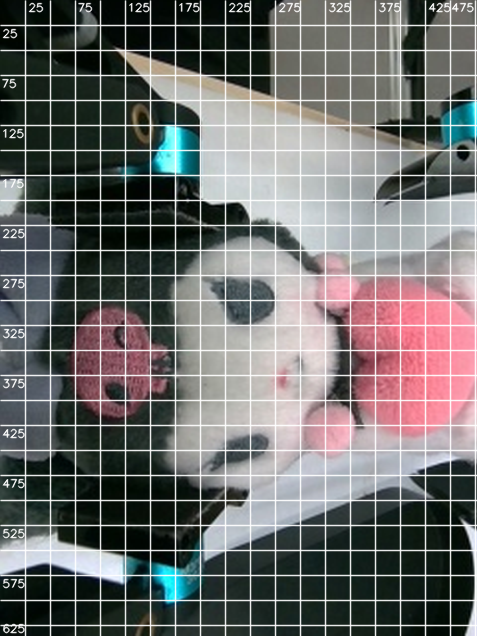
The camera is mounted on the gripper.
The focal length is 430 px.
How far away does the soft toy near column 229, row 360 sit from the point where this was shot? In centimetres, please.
6 cm
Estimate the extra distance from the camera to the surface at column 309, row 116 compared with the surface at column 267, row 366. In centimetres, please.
26 cm
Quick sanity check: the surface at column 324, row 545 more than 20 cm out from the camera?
yes
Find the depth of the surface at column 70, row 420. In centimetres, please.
7 cm
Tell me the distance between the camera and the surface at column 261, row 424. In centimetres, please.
7 cm
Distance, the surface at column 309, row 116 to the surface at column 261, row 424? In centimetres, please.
32 cm
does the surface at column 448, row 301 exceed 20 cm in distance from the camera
no
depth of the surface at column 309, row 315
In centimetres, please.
7 cm
